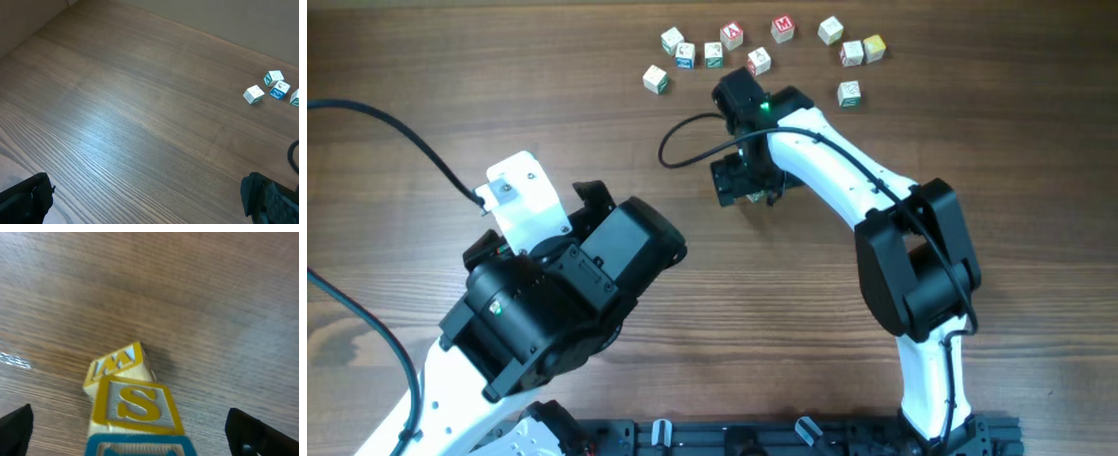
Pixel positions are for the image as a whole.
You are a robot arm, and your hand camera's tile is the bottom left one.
| the blue-framed cube at (137, 446) separation from fingertips | 0.04 m |
| the tower at (132, 406) separation from fingertips | 0.03 m |
